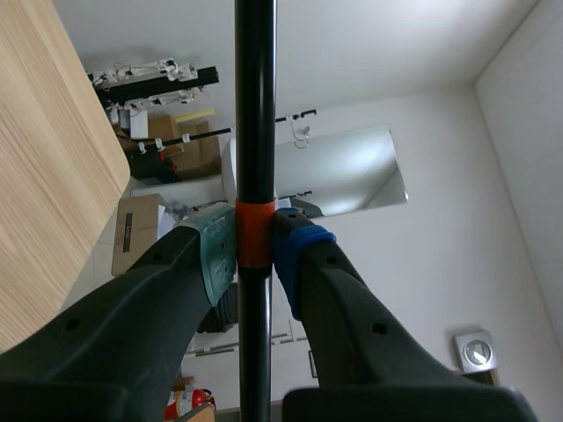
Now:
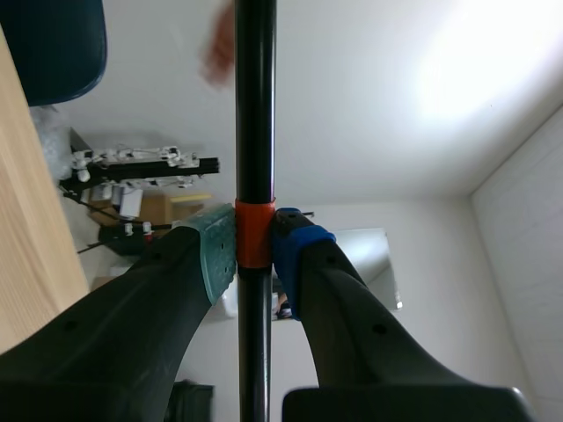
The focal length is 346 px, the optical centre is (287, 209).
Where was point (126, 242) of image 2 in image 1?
[141, 163]
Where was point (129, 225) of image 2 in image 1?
[142, 144]
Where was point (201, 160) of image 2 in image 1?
[198, 71]
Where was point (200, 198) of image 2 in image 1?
[203, 115]
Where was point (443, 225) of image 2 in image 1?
[446, 117]
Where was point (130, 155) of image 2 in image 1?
[129, 73]
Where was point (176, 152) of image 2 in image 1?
[173, 64]
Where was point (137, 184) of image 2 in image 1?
[141, 105]
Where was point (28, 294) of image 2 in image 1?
[86, 148]
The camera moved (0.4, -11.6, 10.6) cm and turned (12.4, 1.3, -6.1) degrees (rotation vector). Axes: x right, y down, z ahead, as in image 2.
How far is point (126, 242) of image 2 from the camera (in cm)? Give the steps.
In image 1: (141, 163)
Lens distortion: small
Without the rotation = (141, 163) rotated by (-12.4, -1.3, 6.1) degrees = (135, 222)
Disparity in y = 222 - 242 = -20 px
Pixels from centre = 222 - 209 = 13 px
Depth = (focal length · move down - pixels from centre · move ahead) / disparity = (346 · (-11.6) - 13 · 10.6) / (-20) = (-4013.6 - 137.8) / (-20) = -4151.4 / (-20) = 207.6 cm
